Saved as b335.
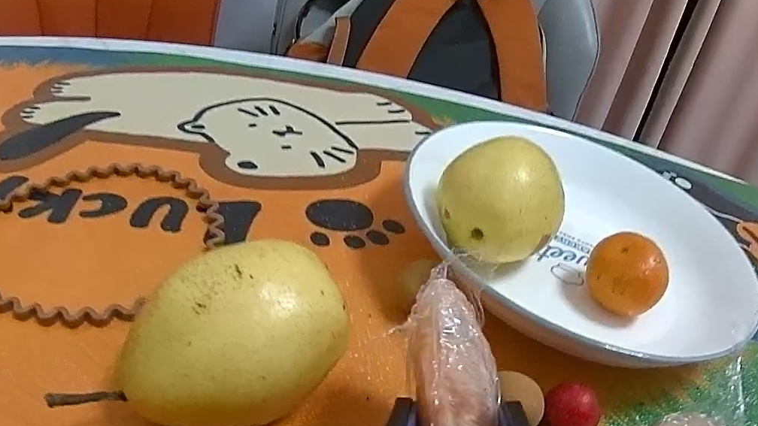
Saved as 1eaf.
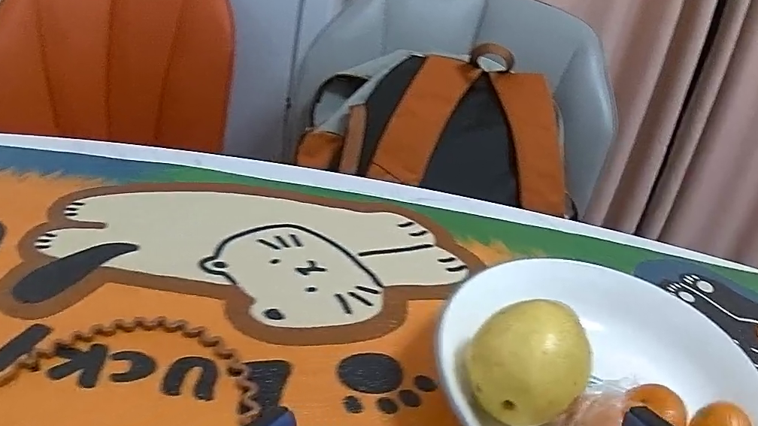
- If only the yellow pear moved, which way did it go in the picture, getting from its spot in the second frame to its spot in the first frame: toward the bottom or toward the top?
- toward the top
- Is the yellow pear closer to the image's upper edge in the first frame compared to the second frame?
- yes
